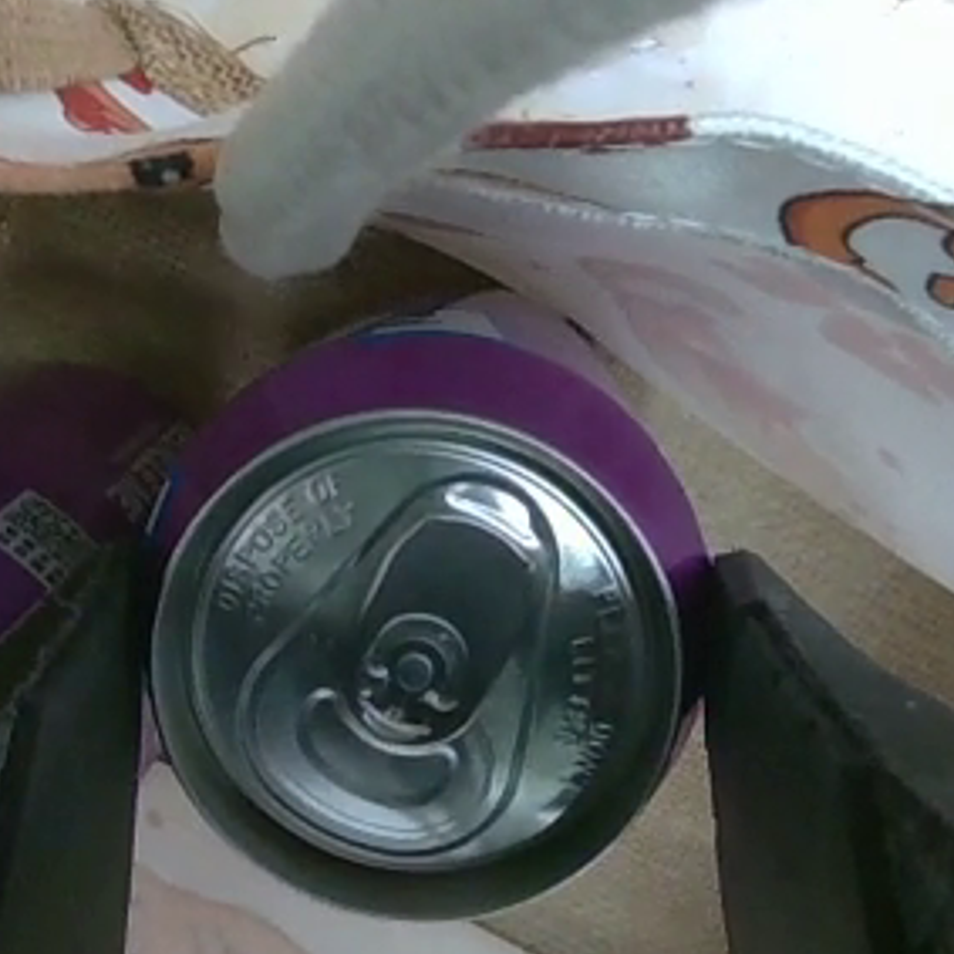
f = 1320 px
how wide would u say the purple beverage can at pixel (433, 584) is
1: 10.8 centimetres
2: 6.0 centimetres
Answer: 2
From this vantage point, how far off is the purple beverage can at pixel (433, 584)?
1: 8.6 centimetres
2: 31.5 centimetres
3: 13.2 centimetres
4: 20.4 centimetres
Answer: 3
